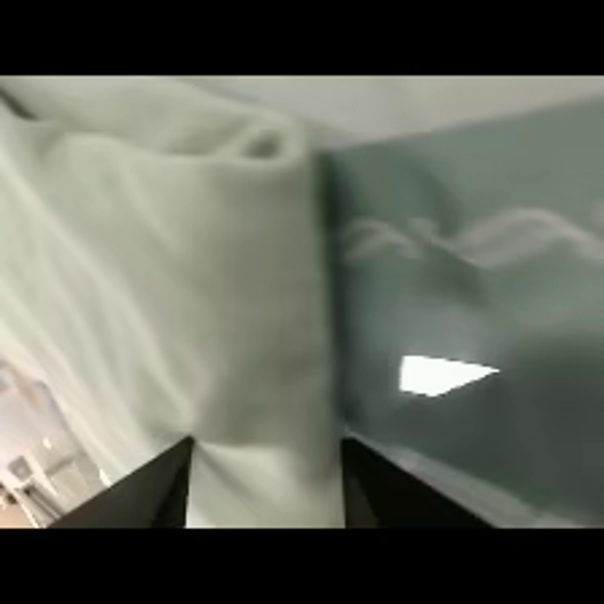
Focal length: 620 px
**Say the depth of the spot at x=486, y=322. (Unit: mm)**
118

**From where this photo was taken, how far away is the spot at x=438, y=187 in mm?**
111

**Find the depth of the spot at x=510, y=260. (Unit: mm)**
107

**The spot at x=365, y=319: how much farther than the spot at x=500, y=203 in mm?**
39

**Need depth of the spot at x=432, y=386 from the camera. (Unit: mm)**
138

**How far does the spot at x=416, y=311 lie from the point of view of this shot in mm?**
130

